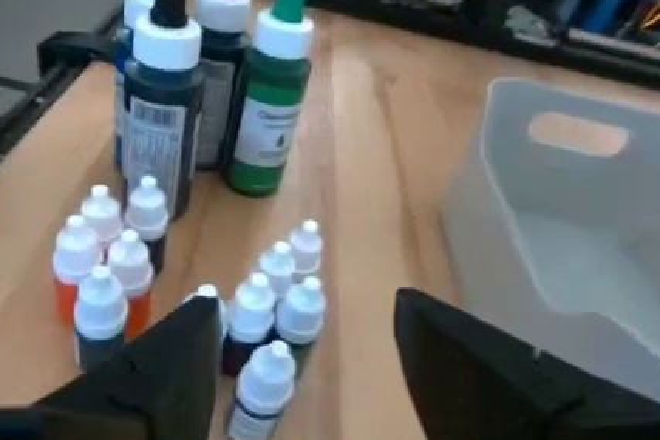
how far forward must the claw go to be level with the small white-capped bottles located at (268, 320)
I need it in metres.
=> 0.058 m
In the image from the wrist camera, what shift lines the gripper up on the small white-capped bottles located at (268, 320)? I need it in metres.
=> 0.009 m to the left / 0.039 m down
